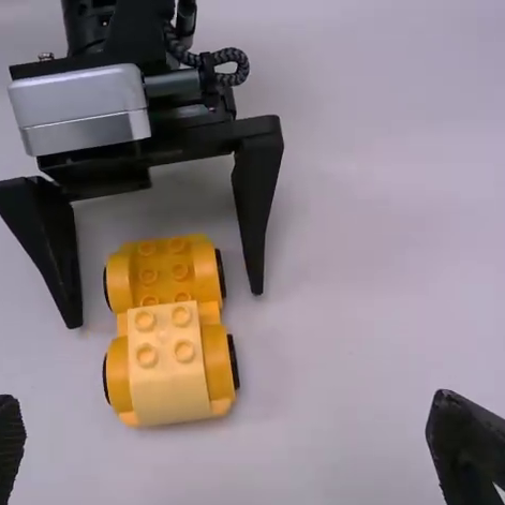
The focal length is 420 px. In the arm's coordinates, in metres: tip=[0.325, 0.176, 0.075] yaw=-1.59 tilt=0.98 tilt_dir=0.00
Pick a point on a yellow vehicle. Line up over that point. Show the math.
Yellow vehicle: at (171, 372)
Going straight down, the gripper lands at: (233, 461)
Error right in the image ≈ -0.025 m
Error up in the image ≈ 0.031 m
Image right, in the arm's axes = (cos(yaw), sin(yaw)) = (cos(-1.59), sin(-1.59)) = (-0.019, -1.000)
Image up, in the arm's axes = (-sin(yaw), cos(yaw)) = (1.000, -0.019)
Move = error right × image right + error up × image up = -0.025 × (-0.019, -1.000) + 0.031 × (1.000, -0.019) = (0.031, 0.024) m
Target = tip + move = (0.325, 0.176) + (0.031, 0.024) = (0.356, 0.200) m
Distance to move = √(0.031² + 0.024²) = 0.039 m
Lined up before the move (within 0.02 m)? 0.039 ≥ 0.02, so no
